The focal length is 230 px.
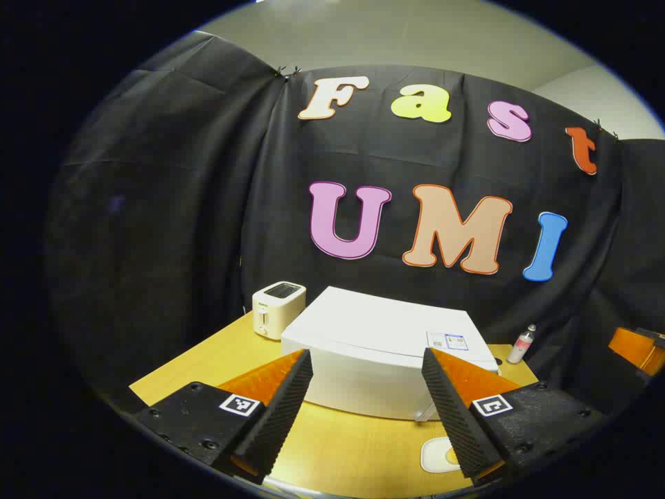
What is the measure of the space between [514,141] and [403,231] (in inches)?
23.06

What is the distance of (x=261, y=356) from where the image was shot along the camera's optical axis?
1.851 feet

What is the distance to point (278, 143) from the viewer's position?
84.0 cm

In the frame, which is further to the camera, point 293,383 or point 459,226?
point 459,226

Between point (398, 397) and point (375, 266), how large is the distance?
1.703 feet

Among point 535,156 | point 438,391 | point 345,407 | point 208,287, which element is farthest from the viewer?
point 208,287

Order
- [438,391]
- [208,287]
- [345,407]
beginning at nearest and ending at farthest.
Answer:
[438,391] < [345,407] < [208,287]

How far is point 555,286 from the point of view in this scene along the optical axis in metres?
0.482

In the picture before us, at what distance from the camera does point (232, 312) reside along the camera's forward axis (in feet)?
3.026

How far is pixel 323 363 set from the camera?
326 millimetres

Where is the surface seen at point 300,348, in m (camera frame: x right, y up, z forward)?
(-0.059, -0.183, 0.331)

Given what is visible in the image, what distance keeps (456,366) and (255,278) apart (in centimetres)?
93.4

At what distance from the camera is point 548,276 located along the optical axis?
498 mm

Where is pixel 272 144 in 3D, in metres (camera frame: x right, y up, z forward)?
(-0.282, 0.518, 0.853)

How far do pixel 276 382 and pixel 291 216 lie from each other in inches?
31.90

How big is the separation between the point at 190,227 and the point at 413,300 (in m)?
0.838

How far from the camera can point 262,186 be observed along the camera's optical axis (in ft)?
2.868

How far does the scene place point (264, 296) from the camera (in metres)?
0.664

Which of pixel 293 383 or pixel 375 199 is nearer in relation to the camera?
pixel 293 383

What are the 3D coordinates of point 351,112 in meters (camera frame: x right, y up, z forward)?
(0.050, 0.632, 0.739)

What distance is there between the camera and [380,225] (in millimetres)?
732

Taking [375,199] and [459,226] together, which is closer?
[459,226]

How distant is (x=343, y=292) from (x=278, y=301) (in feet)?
0.719
